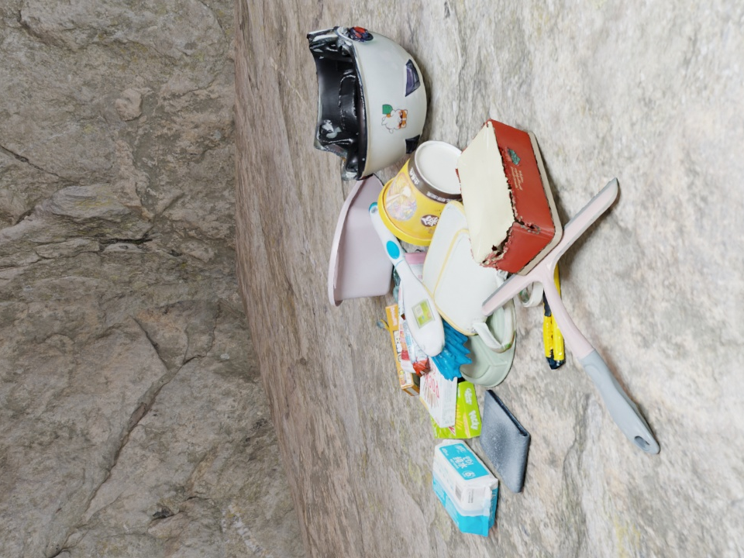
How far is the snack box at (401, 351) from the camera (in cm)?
126.6
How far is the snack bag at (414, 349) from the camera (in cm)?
110.9
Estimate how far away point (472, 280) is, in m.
0.882
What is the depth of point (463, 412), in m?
1.135
